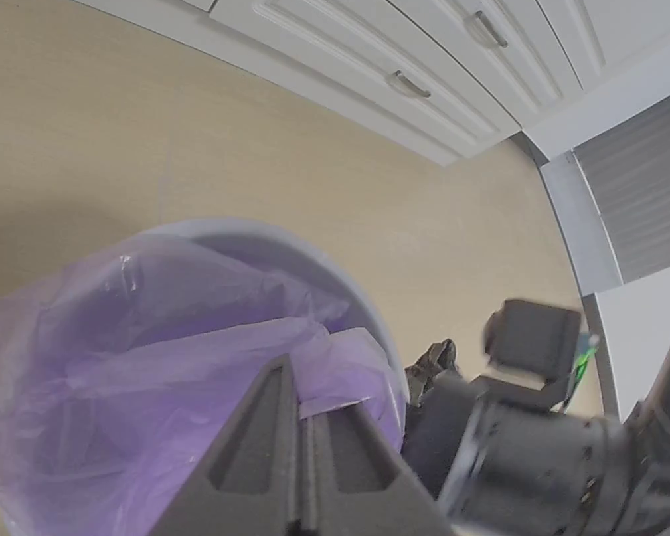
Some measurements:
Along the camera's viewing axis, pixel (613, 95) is 150.6cm out.
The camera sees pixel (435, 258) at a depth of 80.9cm.
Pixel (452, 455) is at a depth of 9.2cm.
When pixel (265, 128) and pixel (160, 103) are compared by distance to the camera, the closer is pixel (160, 103).
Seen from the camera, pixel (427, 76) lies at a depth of 59.5cm.
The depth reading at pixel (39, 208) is 28.5cm.
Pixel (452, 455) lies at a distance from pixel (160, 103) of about 50.8cm.
